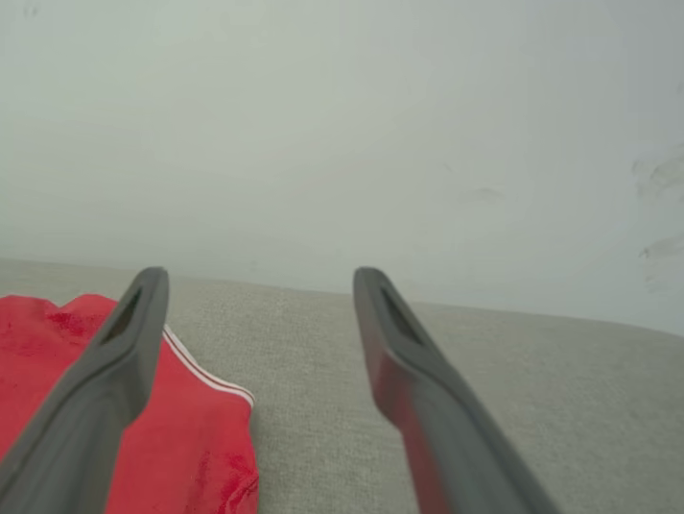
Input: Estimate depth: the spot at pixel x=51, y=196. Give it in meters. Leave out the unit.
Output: 0.568
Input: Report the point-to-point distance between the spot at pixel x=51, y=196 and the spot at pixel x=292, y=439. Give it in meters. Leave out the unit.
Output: 0.504
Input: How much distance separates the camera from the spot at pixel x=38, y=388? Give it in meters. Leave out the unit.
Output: 0.244
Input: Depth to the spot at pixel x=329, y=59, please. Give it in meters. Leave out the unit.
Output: 0.510
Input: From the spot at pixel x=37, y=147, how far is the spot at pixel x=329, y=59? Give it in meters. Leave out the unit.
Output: 0.384
